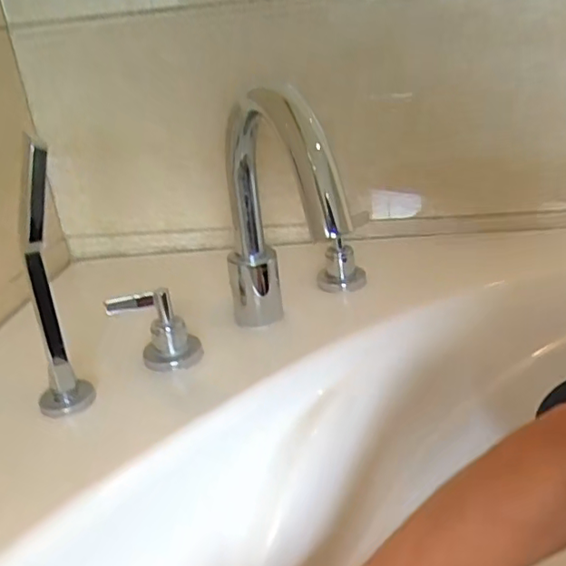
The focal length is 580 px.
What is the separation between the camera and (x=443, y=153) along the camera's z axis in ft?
2.523

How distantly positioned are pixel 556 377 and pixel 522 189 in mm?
303

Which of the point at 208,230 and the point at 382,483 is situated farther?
the point at 208,230

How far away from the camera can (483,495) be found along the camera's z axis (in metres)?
0.384

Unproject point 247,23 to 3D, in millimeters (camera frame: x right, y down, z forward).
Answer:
(-46, -333, 746)

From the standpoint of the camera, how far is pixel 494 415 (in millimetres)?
659

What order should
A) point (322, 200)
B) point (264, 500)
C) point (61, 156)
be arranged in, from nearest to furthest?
point (322, 200) < point (264, 500) < point (61, 156)

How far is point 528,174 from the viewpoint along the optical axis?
826 millimetres

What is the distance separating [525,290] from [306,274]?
25.4 cm

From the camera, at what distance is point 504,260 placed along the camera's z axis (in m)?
0.844

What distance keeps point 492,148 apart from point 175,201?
1.477 ft

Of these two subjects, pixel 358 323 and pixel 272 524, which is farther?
pixel 358 323

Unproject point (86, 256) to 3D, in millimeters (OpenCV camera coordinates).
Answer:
(-304, -41, 901)

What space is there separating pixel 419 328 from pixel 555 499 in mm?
271

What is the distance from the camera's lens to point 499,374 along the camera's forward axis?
0.660 meters

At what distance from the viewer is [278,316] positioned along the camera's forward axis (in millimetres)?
651

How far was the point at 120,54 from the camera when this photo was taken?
31.78 inches

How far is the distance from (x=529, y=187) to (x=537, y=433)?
56.3 cm

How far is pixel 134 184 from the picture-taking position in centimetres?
84.4

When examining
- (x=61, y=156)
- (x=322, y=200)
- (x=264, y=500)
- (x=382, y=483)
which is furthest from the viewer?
(x=61, y=156)

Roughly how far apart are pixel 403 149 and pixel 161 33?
36.2 cm

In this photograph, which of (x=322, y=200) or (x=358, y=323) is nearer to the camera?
(x=322, y=200)

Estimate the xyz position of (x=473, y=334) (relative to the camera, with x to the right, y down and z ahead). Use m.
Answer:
(0.210, 0.057, 0.642)
